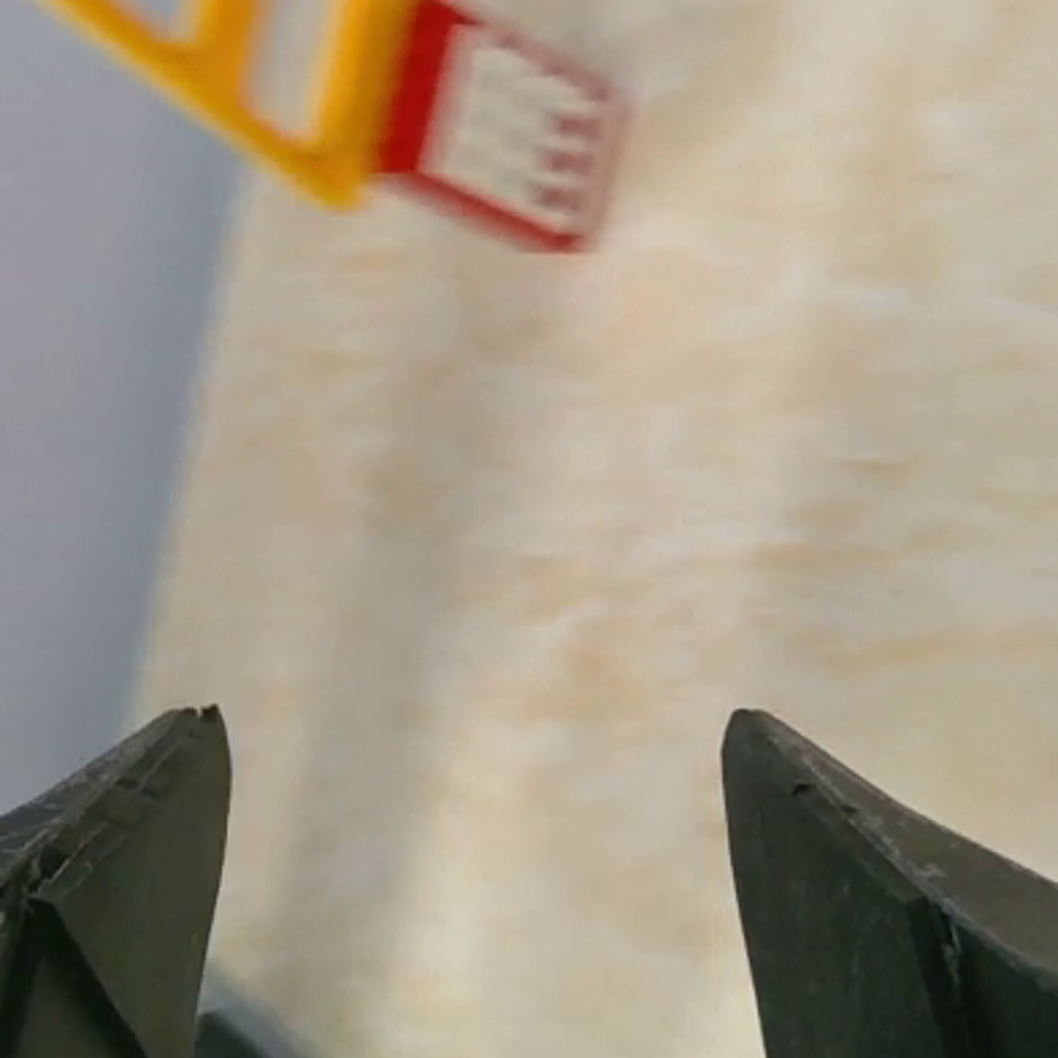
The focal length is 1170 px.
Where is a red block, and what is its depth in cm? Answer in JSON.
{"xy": [501, 115], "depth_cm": 43.4}
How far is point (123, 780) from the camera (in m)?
0.11
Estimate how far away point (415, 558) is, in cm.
53.2
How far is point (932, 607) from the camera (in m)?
0.35
